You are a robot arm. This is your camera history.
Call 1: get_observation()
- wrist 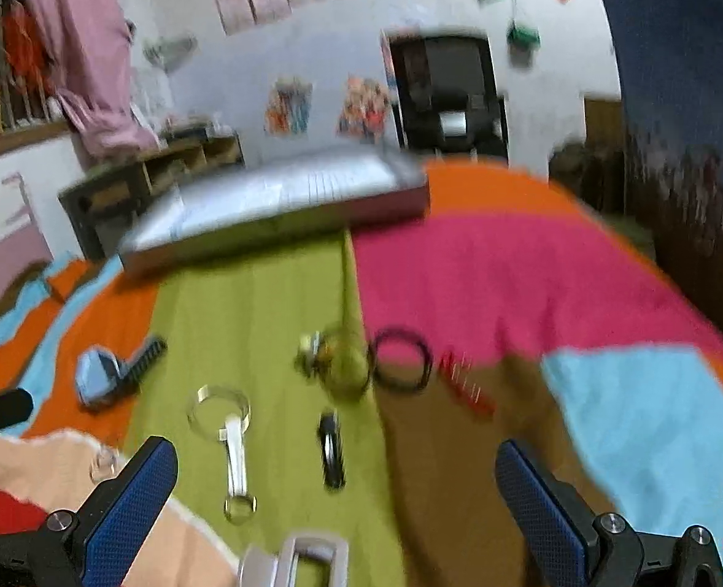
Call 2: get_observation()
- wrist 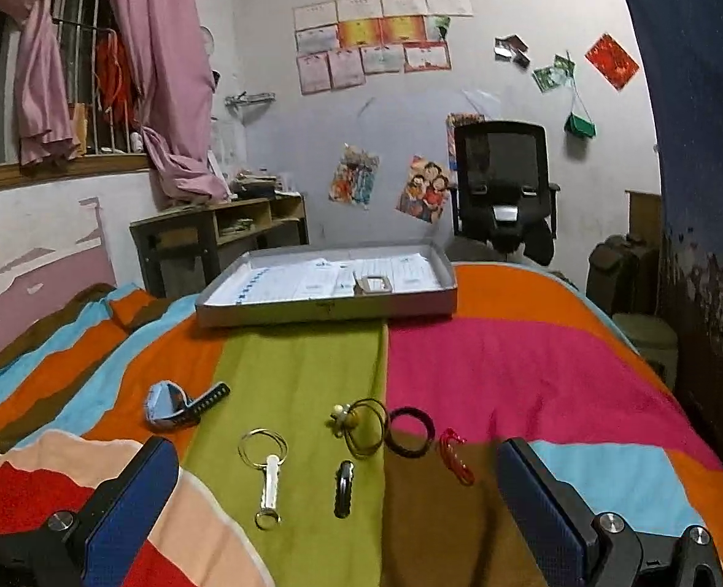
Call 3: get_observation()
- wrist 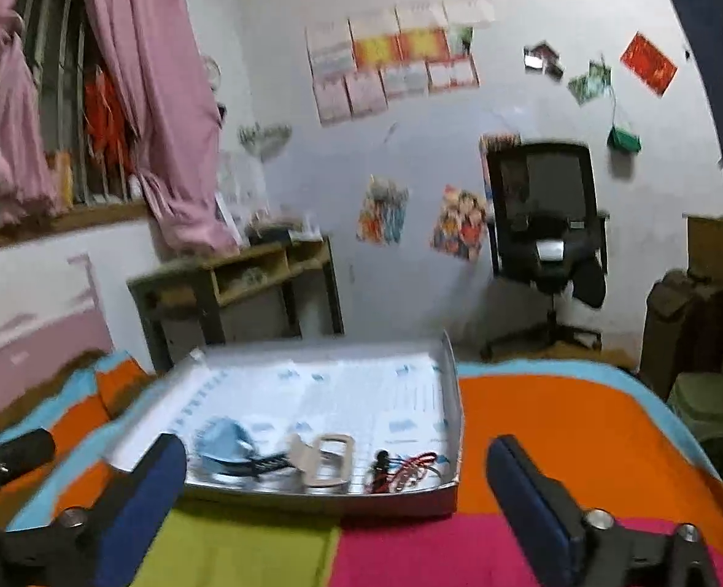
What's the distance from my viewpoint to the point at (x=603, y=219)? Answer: approx. 1351 mm
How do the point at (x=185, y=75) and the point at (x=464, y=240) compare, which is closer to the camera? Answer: the point at (x=185, y=75)
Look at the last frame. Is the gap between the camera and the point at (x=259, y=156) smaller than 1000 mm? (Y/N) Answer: N
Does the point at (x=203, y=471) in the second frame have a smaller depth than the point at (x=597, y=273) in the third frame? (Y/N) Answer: Y
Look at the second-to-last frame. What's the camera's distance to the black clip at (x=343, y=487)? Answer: approx. 294 mm
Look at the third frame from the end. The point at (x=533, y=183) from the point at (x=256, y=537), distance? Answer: approx. 466 mm
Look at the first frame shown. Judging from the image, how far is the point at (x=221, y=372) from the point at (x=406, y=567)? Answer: approx. 192 mm
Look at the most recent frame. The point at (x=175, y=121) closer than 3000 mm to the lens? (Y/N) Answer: Y
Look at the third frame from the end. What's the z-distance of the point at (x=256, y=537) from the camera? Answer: approx. 172 mm
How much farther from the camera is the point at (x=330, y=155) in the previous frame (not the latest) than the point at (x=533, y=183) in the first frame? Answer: 1845 mm
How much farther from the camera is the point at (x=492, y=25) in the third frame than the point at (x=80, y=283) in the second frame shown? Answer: 656 mm
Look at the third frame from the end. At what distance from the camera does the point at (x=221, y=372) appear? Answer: approx. 267 mm
